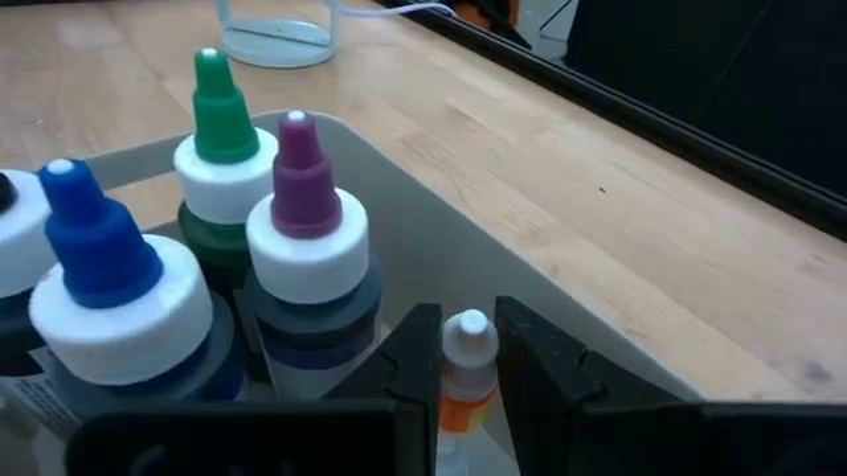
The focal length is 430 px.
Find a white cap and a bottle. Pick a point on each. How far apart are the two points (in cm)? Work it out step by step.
White cap: pixel (28, 258), depth ≈ 8.5 cm
Bottle: pixel (312, 283), depth ≈ 9.2 cm
Gap in the image plane ≈ 5.5 cm
Depth gap = 9.2 − 8.5 = 0.7 cm
Distance = √(gap in the image plane² + depth gap²) = √(5.5² + 0.7²) = 5.5 cm
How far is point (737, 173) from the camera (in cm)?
32.6
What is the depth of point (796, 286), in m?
0.249
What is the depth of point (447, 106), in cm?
36.6
